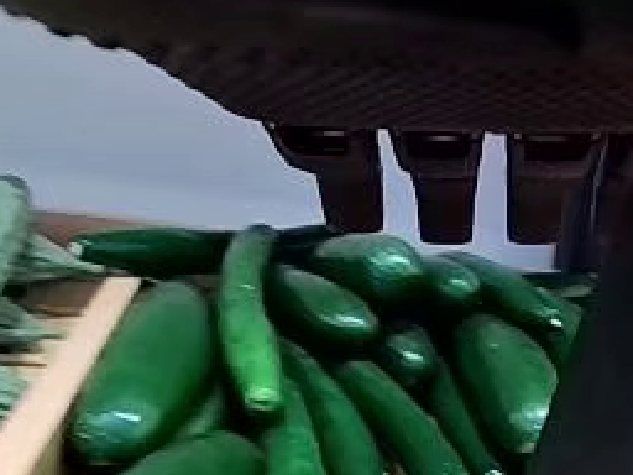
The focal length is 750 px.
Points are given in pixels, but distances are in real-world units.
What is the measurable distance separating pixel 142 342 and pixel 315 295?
108 millimetres

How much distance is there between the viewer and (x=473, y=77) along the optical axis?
6.8 cm

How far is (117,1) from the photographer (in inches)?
2.41

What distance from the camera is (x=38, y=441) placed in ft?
0.942

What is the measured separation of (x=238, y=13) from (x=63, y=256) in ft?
1.457

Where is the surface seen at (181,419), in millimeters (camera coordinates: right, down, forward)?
(-57, 80, 343)

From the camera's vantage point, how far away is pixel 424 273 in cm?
44.8

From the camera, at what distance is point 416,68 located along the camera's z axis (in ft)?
0.220

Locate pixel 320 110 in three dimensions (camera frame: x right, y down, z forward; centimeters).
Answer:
(0.1, -1.4, 8.6)

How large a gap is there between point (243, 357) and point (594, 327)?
1.050ft

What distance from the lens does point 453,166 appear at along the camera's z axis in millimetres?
150

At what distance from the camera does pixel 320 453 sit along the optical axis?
0.336 meters

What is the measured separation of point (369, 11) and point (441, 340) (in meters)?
0.397

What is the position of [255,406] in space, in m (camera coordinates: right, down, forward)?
(-0.027, 0.077, 0.349)

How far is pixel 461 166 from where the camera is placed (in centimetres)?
15.0

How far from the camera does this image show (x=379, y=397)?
387 millimetres
